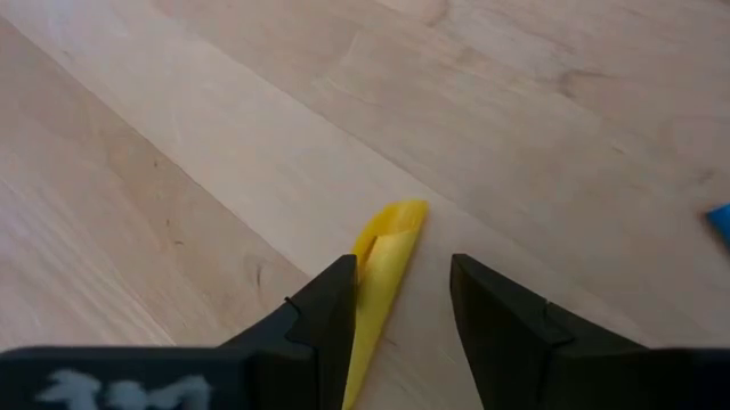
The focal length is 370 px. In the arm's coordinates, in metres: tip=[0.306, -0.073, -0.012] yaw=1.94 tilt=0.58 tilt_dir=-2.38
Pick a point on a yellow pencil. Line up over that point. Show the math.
Yellow pencil: at (382, 268)
Going straight down, the gripper lands at: (403, 267)
Gap right in the image ≈ -0.005 m
Gap up in the image ≈ 0.000 m
Image right, in the arm's axes = (cos(yaw), sin(yaw)) = (cos(1.94), sin(1.94)) = (-0.361, 0.933)
Image up, in the arm's axes = (-sin(yaw), cos(yaw)) = (-0.933, -0.361)
Move = gap right × image right + gap up × image up = -0.005 × (-0.361, 0.933) + 0.000 × (-0.933, -0.361) = (0.002, -0.005) m
New position = tip + move = (0.306, -0.073) + (0.002, -0.005) = (0.308, -0.078) m
Length of the move = √(0.002² + (-0.005)²) = 0.005 m
Lined up before moving (within 0.02 m)? 0.005 < 0.02, so yes
